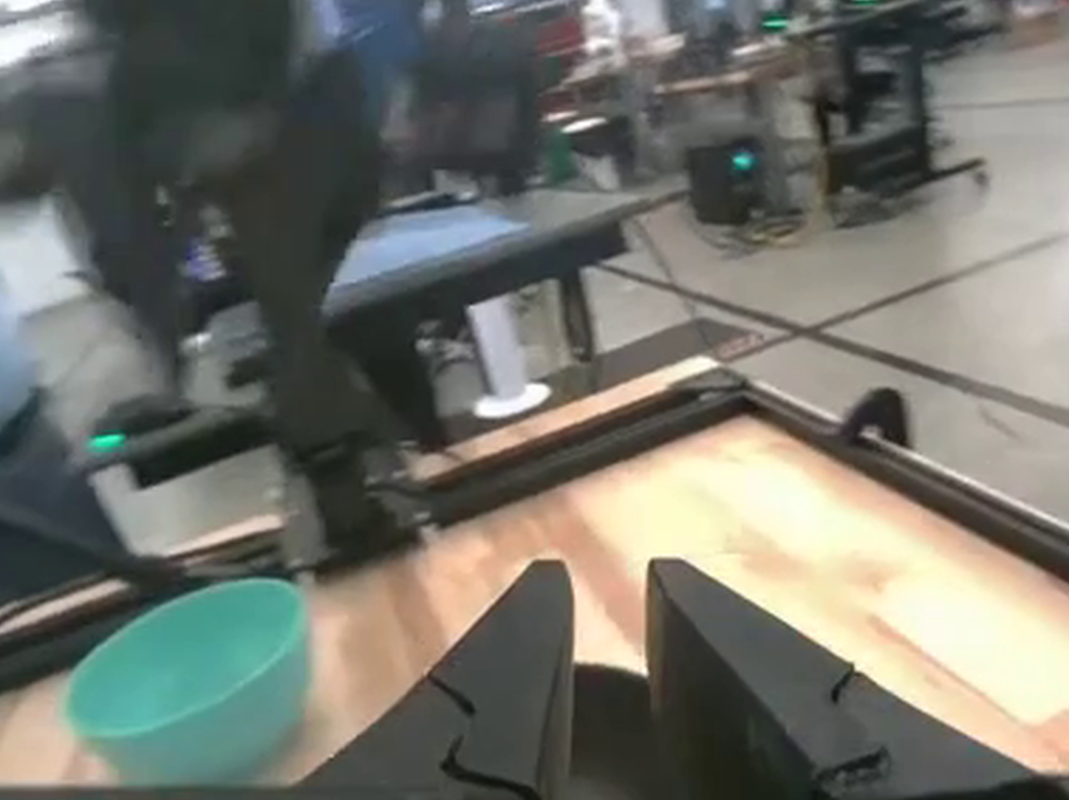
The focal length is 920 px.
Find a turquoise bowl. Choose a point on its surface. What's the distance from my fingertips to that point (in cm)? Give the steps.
Where the fingertips would meet: pixel (606, 590), depth ~ 10.9 cm
Turquoise bowl: pixel (216, 643), depth ~ 60.9 cm
Forward = object depth - fingertip depth = 60.9 - 10.9 = 50.0 cm
Right of the fingertips ~ -21.0 cm
Down from the fingertips ~ 12.0 cm
Straight-line distance = sqrt(forward**2 + right**2 + down**2) = sqrt(50.0**2 + (-21.0)**2 + 12.0**2) = 55.5 cm
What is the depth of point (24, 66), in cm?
26.8
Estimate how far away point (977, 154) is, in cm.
496.0
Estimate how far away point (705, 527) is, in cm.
66.7
